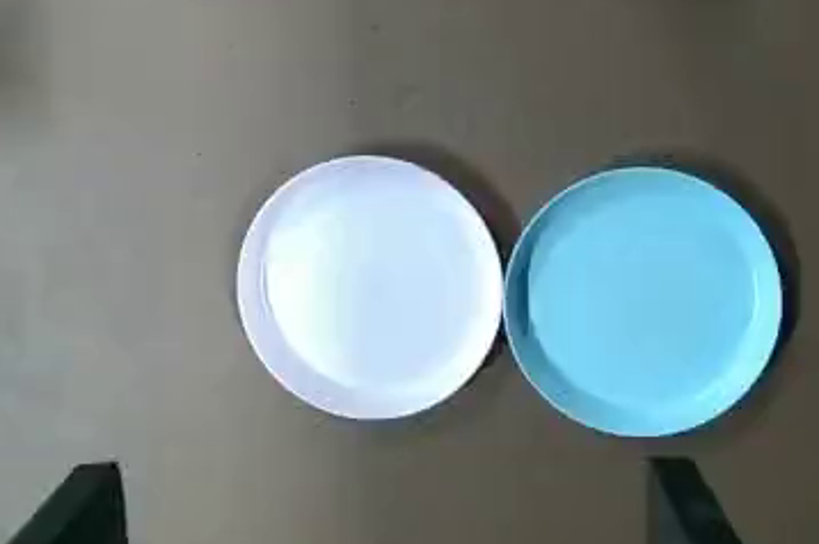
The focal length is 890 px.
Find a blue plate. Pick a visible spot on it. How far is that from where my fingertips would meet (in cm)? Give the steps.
Where the fingertips would meet: pixel (393, 467), depth ≈ 15.6 cm
Blue plate: pixel (646, 296), depth ≈ 60.1 cm
Ahead = object depth - fingertip depth = 60.1 - 15.6 = 44.5 cm
Right of the fingertips ≈ 14.7 cm
Down from the fingertips ≈ 4.0 cm
Total distance = √(ahead² + right² + down²) = √(44.5² + 14.7² + 4.0²) = 47.0 cm
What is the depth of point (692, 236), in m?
0.59
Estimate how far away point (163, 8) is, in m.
0.62
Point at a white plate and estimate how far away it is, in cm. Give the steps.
Position in the image: (371, 266)
Edge pixels: (239, 288), (502, 288)
Span in the image = 502 - 239 = 263 px
Physical span ≈ 18.3 cm
Distance = focal length × physical span / span in the image = 890 × 18.3 / 263 = 61.9 cm
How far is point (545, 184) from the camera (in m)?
0.60
